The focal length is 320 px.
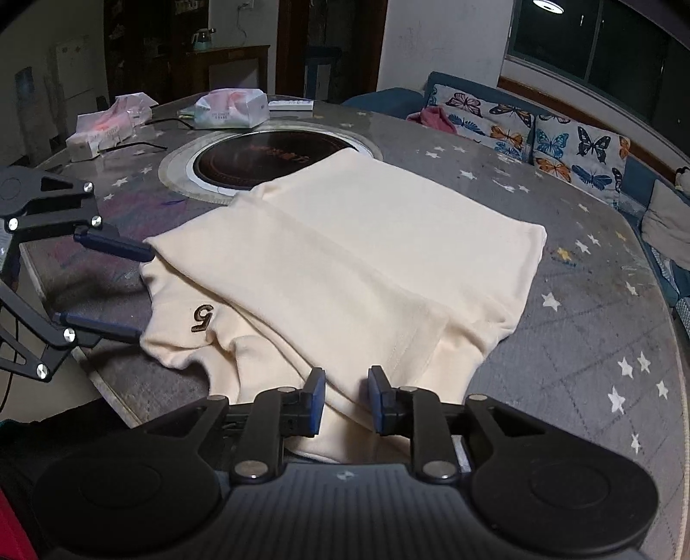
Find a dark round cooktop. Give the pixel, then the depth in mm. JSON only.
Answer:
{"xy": [267, 161], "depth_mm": 389}

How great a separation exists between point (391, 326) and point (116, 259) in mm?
245

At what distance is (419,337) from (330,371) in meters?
0.057

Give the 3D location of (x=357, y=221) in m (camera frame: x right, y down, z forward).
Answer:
(0.010, -0.069, 0.286)

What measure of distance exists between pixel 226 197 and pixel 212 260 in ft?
0.434

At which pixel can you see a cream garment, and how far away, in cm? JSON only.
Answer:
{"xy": [345, 266], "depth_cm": 21.8}

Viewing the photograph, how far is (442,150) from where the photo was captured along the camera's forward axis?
47.8cm

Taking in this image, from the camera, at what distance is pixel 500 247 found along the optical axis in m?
0.281

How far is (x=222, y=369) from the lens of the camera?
0.541 feet

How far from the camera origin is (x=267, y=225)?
0.797ft

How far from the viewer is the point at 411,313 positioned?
0.194m

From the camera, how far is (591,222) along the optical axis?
1.273ft

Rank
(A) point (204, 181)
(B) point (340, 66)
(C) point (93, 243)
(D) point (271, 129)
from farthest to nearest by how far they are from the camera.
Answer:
(B) point (340, 66)
(D) point (271, 129)
(A) point (204, 181)
(C) point (93, 243)

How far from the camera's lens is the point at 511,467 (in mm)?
51

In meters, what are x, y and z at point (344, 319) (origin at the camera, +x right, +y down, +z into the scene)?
(-0.001, 0.014, 0.193)

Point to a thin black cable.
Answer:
(134, 144)

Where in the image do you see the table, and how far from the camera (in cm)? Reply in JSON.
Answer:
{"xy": [573, 328], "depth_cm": 22.4}

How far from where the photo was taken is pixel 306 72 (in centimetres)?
251.4

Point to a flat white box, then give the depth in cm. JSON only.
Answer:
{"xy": [291, 105], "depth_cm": 57.2}

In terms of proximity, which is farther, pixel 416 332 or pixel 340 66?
pixel 340 66

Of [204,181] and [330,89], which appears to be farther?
[330,89]

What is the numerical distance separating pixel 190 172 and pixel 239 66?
8.401ft
